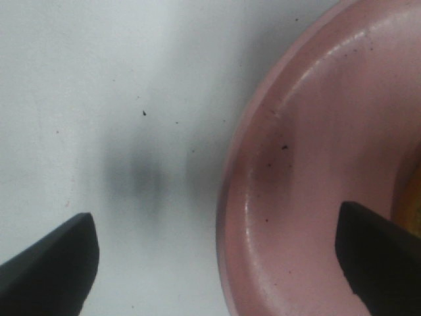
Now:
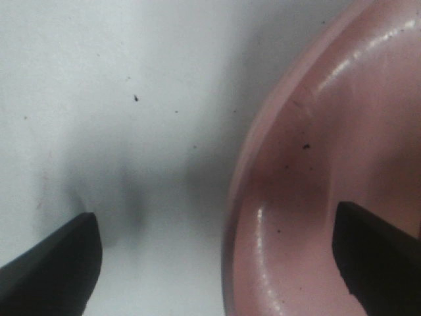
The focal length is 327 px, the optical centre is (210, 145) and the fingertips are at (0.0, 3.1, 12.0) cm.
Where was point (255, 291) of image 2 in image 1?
[249, 275]
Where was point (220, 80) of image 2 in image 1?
[211, 96]
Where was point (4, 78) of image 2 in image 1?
[41, 101]
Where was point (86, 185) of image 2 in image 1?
[105, 186]
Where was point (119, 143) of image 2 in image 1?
[131, 150]
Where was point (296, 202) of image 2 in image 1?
[280, 194]
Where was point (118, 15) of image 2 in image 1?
[129, 49]
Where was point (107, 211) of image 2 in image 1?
[123, 207]
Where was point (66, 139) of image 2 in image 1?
[89, 148]
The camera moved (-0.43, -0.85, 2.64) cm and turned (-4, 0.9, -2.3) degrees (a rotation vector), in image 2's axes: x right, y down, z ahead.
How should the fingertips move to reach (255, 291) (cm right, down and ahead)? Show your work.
Same point in image 1: (249, 275)
Lens distortion: small
With the camera's turn undone = (249, 275) rotated by (4, -0.9, 2.3) degrees = (238, 250)
Parallax in y = 250 - 291 = -41 px
Pixels from centre = 250 - 145 = 105 px
Depth = (focal length · move down - pixels from centre · move ahead) / parallax = (327 · (-0.85) - 105 · 2.64) / (-41) = (-277.95 - 277.2) / (-41) = -555.15 / (-41) = 13.5 cm
Right of the camera = (x - centre x) · depth / focal length = (255 - 210) · 13.5 / 327 = 1.9 cm
Down from the camera = (y - centre y) · depth / focal length = (291 - 145) · 13.5 / 327 = 6.0 cm
Offset = (right, down, depth) - fingertips = (1.9, 6.0, 13.5) - (0.0, 3.1, 12.0) = (1.9, 2.9, 1.5) cm
Between the fingers? no
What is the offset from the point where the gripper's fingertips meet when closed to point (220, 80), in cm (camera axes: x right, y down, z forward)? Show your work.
Same point in image 1: (211, 96)
Lens distortion: small
With the camera's turn undone = (211, 96) rotated by (4, -0.9, 2.3) degrees = (208, 72)
Parallax in x = 208 - 220 = -12 px
Pixels from centre = 208 - 210 = -2 px
Depth = (focal length · move right - pixels from centre · move ahead) / parallax = (327 · (-0.43) - (-2) · 2.64) / (-12) = (-140.61 - (-5.28)) / (-12) = -135.33 / (-12) = 11.3 cm
Right of the camera = (x - centre x) · depth / focal length = (220 - 210) · 11.3 / 327 = 0.3 cm
Down from the camera = (y - centre y) · depth / focal length = (80 - 145) · 11.3 / 327 = -2.2 cm
Offset = (right, down, depth) - fingertips = (0.3, -2.2, 11.3) - (0.0, 3.1, 12.0) = (0.3, -5.3, -0.7) cm
Between the fingers? no
